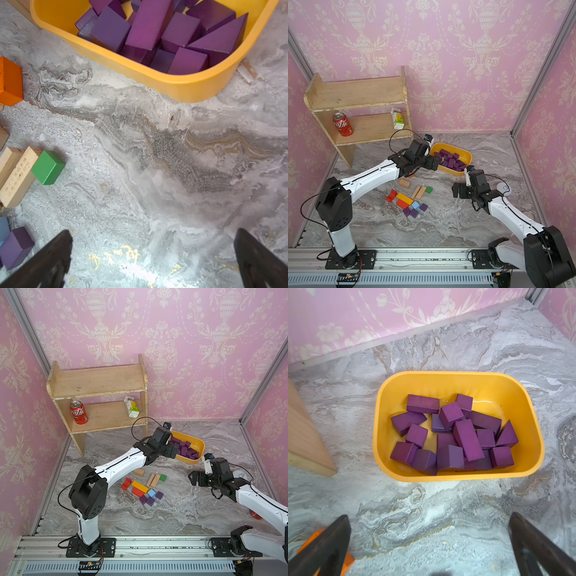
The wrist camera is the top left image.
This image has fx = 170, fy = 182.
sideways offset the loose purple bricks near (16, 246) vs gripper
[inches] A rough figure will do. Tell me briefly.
From here, 6 in to the left.
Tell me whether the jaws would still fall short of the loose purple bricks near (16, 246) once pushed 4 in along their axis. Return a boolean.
false
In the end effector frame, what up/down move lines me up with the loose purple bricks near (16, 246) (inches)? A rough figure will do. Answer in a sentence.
Jog 4 in down.
